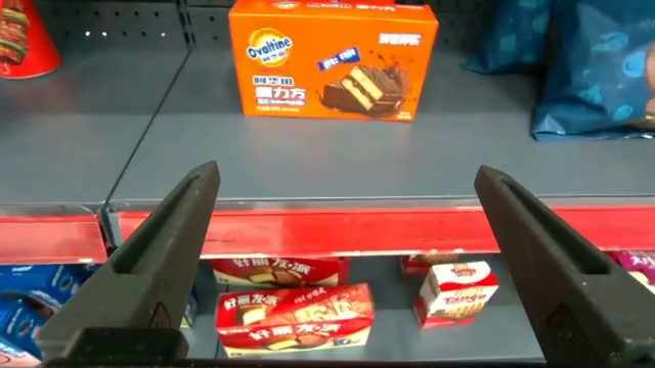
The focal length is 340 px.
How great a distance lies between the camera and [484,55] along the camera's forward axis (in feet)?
1.468

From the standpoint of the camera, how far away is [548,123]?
0.337m

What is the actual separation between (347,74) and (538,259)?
0.913 feet

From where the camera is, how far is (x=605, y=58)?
303 millimetres

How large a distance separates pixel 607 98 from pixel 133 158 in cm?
43.3

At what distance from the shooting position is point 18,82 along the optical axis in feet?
1.272

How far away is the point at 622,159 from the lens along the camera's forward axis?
317 millimetres

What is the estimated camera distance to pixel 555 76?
34.2cm

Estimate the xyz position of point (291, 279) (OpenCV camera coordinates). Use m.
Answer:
(-0.067, 0.182, 0.615)

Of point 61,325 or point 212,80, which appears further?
point 212,80

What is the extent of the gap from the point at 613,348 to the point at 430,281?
0.525 metres

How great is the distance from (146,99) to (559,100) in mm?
430

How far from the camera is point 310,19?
0.296 m

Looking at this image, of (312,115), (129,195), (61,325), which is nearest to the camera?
(61,325)

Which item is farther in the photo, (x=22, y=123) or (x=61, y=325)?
(x=22, y=123)

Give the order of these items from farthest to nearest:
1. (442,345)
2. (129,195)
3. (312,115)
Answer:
(442,345) → (312,115) → (129,195)

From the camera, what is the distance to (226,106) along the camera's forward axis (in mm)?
361

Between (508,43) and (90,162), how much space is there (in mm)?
477

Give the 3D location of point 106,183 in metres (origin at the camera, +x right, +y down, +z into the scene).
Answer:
(-0.179, 0.003, 0.270)

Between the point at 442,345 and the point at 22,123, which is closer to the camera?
the point at 22,123

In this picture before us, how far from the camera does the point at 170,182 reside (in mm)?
273

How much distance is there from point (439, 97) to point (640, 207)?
8.43 inches

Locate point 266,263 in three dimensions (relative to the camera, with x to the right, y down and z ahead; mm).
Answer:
(-109, 148, 597)
